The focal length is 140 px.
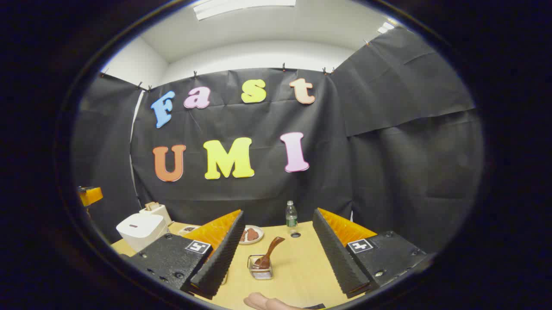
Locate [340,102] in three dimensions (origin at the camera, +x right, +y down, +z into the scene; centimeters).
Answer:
(55.0, -54.9, 104.0)

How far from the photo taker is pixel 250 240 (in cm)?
60.3

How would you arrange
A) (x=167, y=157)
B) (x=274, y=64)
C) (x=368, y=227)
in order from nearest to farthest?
(x=368, y=227) → (x=167, y=157) → (x=274, y=64)

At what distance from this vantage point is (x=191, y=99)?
90.0cm

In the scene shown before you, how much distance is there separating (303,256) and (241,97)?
121.0 centimetres

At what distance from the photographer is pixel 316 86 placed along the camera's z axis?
105.7 cm

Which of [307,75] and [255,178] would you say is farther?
[307,75]

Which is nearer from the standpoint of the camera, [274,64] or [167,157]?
[167,157]

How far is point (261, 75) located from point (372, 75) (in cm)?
90.7

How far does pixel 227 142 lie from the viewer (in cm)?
94.4

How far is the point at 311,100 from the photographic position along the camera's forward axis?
40.69 inches

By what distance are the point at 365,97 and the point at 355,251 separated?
42.12 inches

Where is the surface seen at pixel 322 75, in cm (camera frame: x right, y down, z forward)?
(43.5, -90.2, 107.7)

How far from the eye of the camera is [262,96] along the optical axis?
3.300 ft

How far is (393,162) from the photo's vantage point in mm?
612

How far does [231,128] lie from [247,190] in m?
0.509

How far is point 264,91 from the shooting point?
101.1 centimetres

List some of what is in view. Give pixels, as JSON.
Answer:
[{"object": "rice cooker", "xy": [140, 230]}, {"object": "water bottle", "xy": [291, 215]}, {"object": "small wire chopstick holder", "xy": [260, 266]}]
